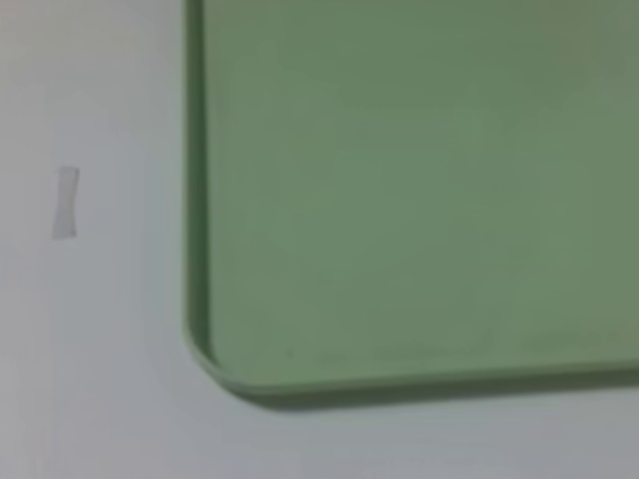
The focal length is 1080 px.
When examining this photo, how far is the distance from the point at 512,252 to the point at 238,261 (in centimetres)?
11.6

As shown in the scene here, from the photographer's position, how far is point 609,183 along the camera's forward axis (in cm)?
48.0

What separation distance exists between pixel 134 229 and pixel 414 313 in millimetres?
126

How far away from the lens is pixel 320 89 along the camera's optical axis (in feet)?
1.69

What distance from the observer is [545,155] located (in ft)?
1.61

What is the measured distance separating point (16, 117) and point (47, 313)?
0.362 ft

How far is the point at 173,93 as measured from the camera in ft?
1.69

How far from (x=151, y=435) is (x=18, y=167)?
0.488 ft

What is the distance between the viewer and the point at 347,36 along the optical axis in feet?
1.76

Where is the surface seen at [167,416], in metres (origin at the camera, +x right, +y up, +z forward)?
(-0.057, -0.067, 0.413)

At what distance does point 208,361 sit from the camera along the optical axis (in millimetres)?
419

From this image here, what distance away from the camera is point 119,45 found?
0.53 metres

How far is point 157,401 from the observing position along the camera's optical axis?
41.7cm

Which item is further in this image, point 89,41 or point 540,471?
point 89,41

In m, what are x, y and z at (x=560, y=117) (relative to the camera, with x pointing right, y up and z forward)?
(0.113, 0.057, 0.503)

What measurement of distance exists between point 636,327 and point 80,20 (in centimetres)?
30.5

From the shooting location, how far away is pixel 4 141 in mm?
495

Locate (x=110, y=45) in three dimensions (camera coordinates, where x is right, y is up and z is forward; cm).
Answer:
(-10.2, 9.6, 53.2)

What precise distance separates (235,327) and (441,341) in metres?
0.08

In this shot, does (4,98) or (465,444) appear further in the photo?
(4,98)

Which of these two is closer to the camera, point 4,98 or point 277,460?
point 277,460
